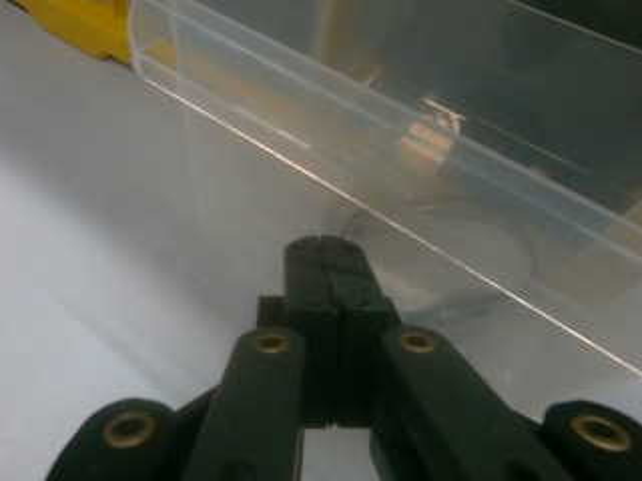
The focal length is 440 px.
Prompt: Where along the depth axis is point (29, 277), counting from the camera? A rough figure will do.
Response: 6in

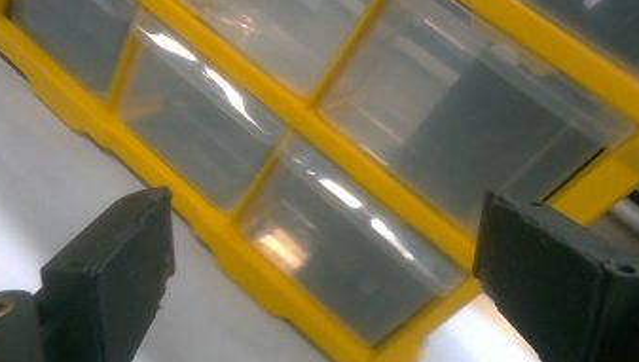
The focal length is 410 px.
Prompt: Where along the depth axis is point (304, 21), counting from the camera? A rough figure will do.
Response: 9in

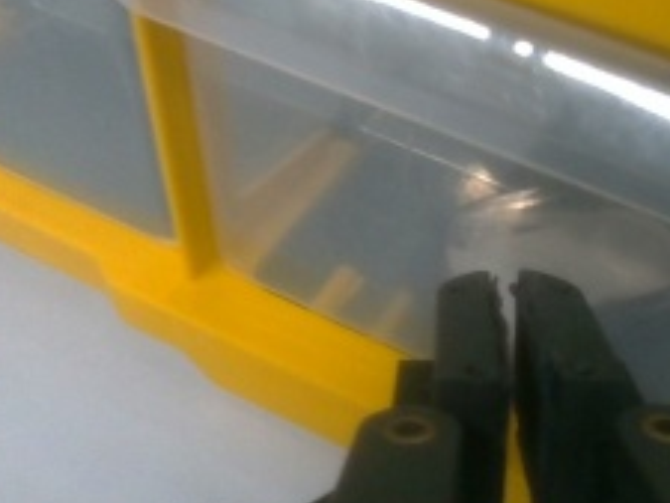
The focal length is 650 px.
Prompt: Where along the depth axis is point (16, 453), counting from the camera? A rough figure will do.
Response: 6in

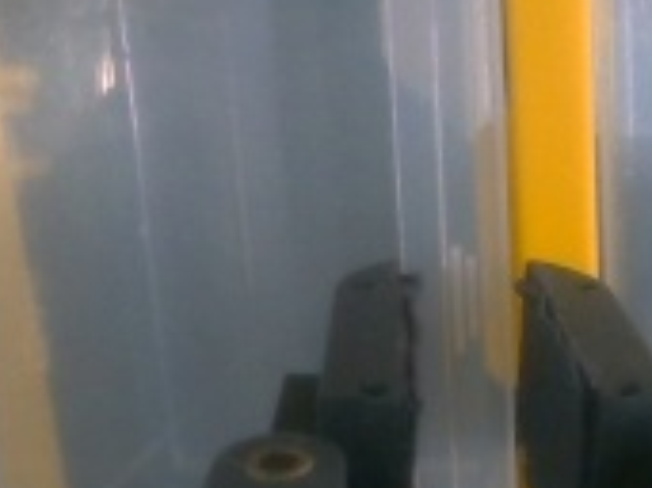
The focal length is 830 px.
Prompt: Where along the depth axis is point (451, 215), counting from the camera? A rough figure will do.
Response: 4in

